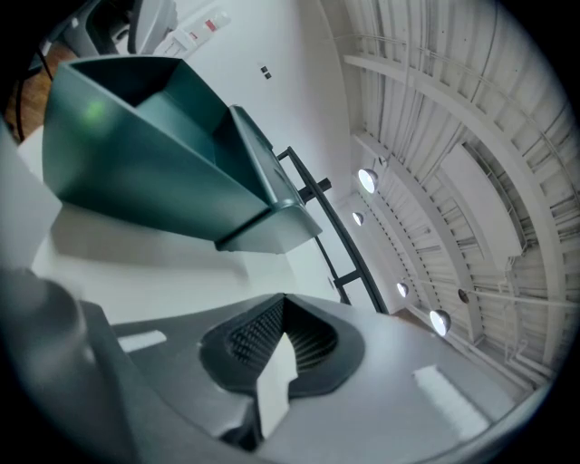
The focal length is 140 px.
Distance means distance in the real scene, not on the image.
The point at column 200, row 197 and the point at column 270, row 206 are 54 mm apart.
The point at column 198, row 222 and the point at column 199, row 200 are 28 mm apart.
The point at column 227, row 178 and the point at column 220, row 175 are 5 mm apart.
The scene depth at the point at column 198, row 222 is 100 mm.
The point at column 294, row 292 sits 265 mm from the camera.
